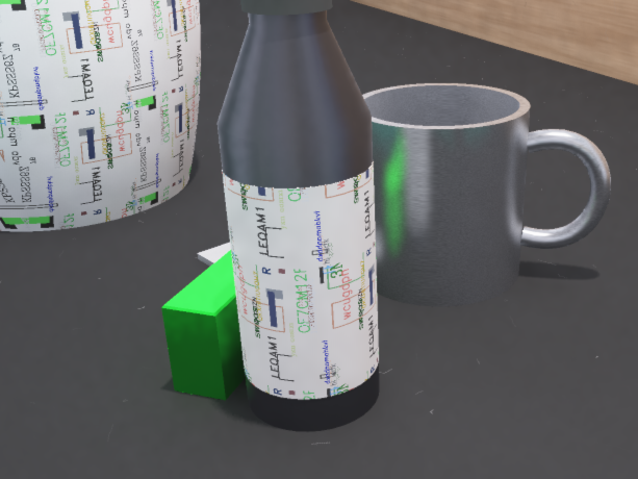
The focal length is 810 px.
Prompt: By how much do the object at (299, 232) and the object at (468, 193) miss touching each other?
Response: 5.6 centimeters

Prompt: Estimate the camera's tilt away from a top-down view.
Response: 66 deg

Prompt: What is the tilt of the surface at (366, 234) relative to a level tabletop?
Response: 90 deg

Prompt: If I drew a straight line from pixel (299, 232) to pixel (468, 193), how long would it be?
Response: 12.1 centimeters

